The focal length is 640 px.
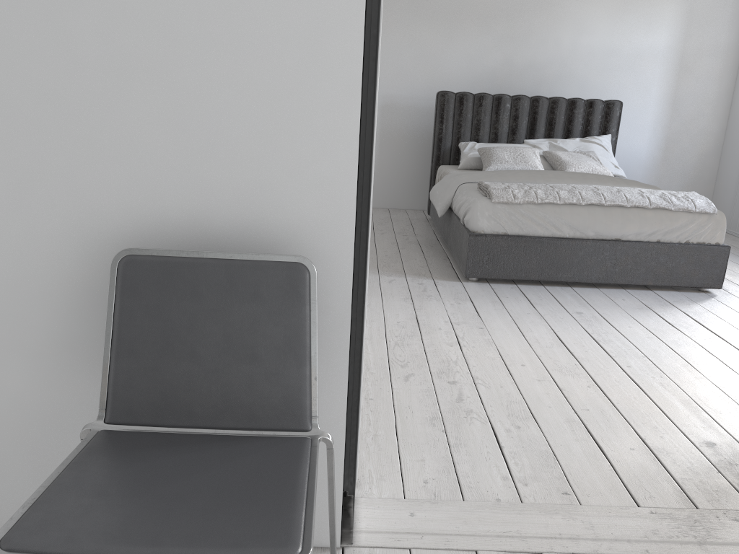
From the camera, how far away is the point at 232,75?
1321 millimetres

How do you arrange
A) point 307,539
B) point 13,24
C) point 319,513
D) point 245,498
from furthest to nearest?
point 319,513, point 13,24, point 245,498, point 307,539

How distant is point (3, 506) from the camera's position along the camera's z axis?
160 cm

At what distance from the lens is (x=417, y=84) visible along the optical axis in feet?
20.1

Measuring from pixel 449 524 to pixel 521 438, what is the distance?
573mm

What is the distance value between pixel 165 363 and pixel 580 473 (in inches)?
54.3

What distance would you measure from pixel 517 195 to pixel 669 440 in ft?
6.49

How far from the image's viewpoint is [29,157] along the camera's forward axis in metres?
1.36

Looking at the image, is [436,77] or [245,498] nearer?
[245,498]

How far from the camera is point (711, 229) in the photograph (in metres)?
3.97

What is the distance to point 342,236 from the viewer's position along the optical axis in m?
1.42

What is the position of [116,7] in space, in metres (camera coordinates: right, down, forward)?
(-0.51, -0.54, 1.28)

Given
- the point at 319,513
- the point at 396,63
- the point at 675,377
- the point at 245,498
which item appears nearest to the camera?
the point at 245,498

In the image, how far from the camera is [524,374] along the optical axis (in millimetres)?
2743

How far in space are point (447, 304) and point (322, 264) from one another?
2.23 metres

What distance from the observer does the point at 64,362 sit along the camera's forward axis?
1.49 metres

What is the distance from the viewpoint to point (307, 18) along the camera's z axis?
50.9 inches

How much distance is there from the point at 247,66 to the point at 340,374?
28.2 inches

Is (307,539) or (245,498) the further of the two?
(245,498)

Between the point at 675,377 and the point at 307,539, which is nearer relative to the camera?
the point at 307,539

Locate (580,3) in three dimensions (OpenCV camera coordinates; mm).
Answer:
(1962, -2525, 5949)

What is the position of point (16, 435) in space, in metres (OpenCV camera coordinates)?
(-0.85, 0.39, 1.54)

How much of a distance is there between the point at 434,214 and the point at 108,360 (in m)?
4.53
